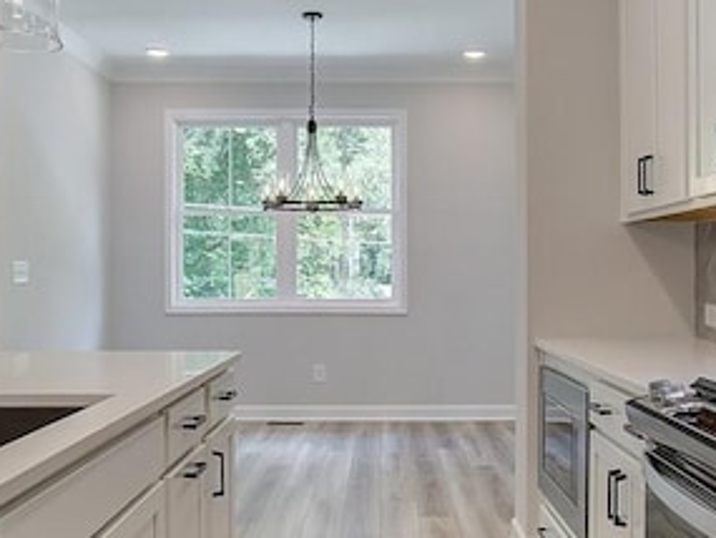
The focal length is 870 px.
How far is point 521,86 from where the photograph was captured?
341 cm

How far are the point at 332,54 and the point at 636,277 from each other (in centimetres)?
347

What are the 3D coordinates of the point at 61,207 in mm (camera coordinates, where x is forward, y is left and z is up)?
(5757, 1927, 401)

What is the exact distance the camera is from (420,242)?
671 cm

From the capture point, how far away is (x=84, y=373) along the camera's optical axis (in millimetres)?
2283

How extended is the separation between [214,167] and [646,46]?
14.6 feet

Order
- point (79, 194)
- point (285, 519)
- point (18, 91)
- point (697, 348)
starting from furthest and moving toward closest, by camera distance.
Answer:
point (79, 194) > point (18, 91) > point (285, 519) > point (697, 348)

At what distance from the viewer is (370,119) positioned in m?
6.78

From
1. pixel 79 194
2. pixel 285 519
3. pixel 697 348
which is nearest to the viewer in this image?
pixel 697 348

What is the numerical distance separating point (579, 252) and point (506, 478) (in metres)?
1.93

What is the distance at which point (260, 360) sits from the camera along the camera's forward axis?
6735mm

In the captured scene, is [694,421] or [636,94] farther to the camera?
[636,94]

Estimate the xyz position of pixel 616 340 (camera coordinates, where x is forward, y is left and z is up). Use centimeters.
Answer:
(318, -96, -26)

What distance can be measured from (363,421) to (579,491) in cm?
409

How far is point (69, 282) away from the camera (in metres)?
5.91

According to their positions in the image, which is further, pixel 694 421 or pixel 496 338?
pixel 496 338

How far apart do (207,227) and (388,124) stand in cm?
163

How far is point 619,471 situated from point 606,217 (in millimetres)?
1371

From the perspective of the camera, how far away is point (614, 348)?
9.48 feet

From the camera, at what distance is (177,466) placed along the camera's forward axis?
211 centimetres

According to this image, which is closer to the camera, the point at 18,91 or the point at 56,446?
the point at 56,446

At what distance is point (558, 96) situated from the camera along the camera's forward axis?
3.35 metres

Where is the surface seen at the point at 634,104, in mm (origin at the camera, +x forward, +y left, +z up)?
(3121, -1003, 595)
